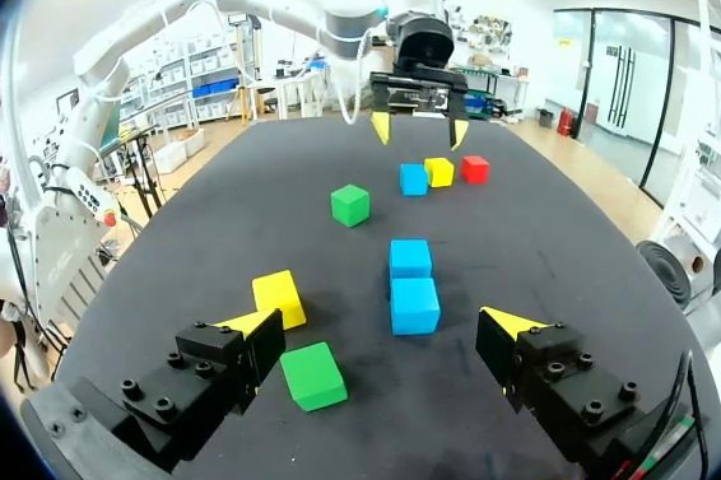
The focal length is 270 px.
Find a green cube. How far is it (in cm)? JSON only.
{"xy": [315, 382], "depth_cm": 11.9}
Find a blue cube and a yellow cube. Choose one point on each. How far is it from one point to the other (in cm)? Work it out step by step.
Blue cube: at (414, 299), depth ≈ 17.1 cm
Yellow cube: at (275, 293), depth ≈ 16.6 cm
Gap across the image ≈ 9.3 cm
Depth gap = 17.1 - 16.6 = 0.5 cm
Straight-line distance = √(gap across the image² + depth gap²) = √(9.3² + 0.5²) = 9.3 cm
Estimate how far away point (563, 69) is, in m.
3.518
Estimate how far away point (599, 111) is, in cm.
305.2
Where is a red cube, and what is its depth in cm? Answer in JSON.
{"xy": [474, 166], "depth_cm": 35.9}
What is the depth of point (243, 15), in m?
2.641
